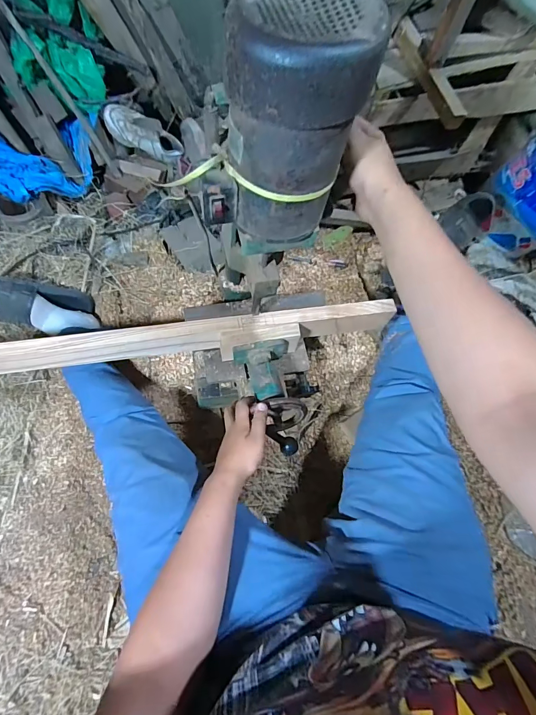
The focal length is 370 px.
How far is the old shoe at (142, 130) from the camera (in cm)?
115.1
